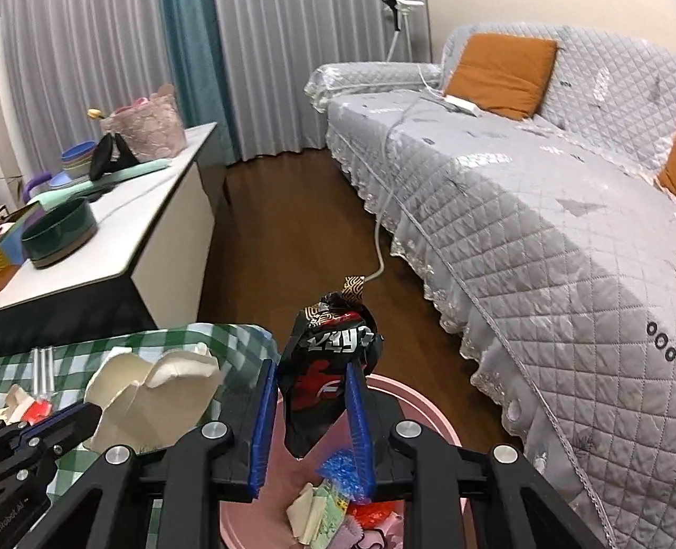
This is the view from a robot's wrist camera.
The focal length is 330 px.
Please determine whether pixel [210, 472] is closer to the camera than pixel [72, 315]. Return a boolean.
=> true
Please determine whether pixel [213, 466] is closer to the camera than pixel [405, 28]. Return a boolean.
=> true
Please determine whether pixel [182, 297] is closer to the camera than pixel [75, 139]. Return a boolean.
=> true
Estimate depth: pixel [480, 231]. I need it in centimeters. No need to be exact.
=> It's roughly 51 centimeters from the lens.
How far do you reckon pixel [210, 472] is from pixel [182, 297]? I need it in centimeters. No need to be exact.
=> 54 centimeters or so.
